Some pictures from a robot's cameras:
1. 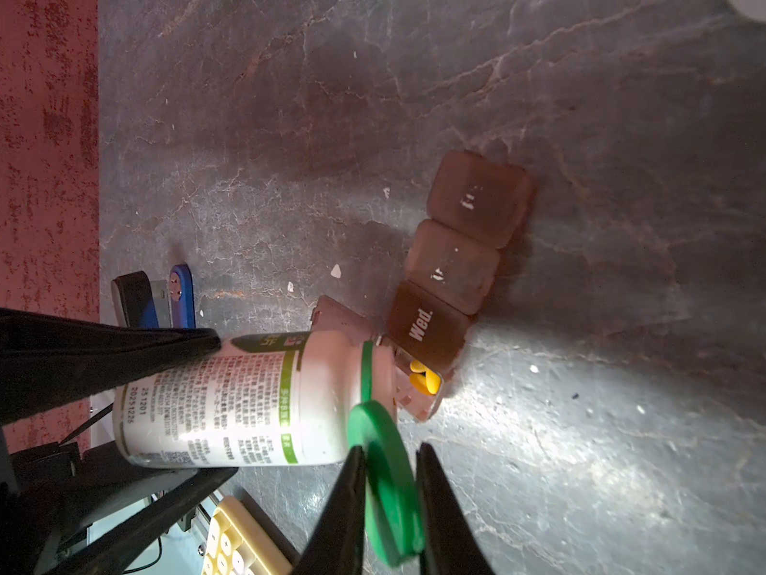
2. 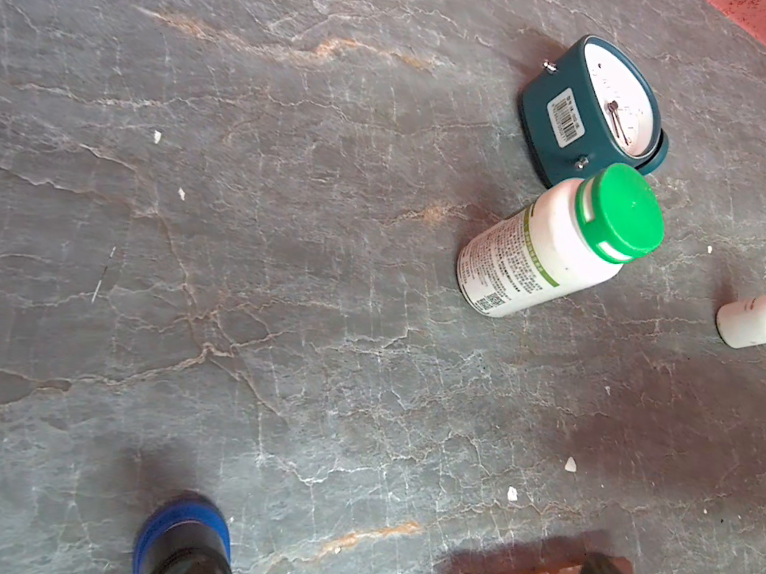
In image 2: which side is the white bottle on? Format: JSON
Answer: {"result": "right"}
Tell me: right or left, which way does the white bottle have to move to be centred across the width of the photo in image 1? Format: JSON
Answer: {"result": "right"}
